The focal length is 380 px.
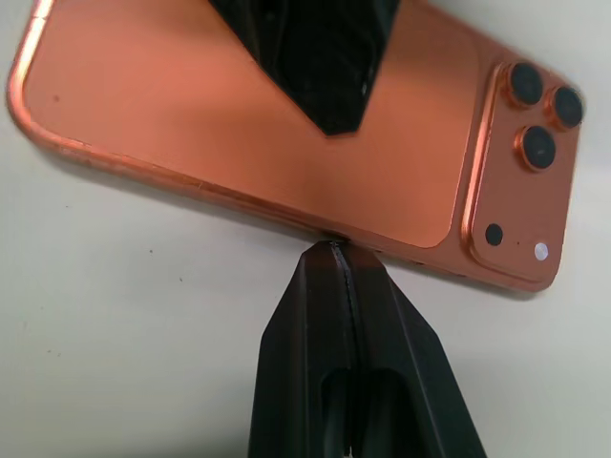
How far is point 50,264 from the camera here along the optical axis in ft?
0.292

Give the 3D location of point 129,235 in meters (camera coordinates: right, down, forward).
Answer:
(-0.043, 0.002, 0.095)

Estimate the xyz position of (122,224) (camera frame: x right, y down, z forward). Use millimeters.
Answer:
(-45, -1, 94)

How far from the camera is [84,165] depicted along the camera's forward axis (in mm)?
89

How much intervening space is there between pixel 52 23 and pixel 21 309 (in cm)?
6.6

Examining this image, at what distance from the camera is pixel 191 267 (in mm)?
98

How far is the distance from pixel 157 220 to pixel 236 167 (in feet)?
0.082

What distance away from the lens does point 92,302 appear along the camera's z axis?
9.1 centimetres

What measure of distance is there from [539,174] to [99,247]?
0.458 ft

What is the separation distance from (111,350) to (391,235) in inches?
3.10

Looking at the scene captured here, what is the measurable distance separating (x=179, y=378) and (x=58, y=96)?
71 mm

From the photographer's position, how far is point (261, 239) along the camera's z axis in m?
0.102

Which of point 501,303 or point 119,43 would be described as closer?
point 119,43

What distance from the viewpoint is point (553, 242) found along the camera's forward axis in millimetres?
129

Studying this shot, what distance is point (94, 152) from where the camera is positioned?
8.5 centimetres

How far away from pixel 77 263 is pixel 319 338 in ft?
0.215

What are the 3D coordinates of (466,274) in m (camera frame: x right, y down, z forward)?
(0.053, 0.014, 0.119)

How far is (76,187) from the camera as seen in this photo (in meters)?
0.090

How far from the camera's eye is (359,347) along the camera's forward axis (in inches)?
2.37

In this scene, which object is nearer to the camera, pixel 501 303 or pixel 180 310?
pixel 180 310
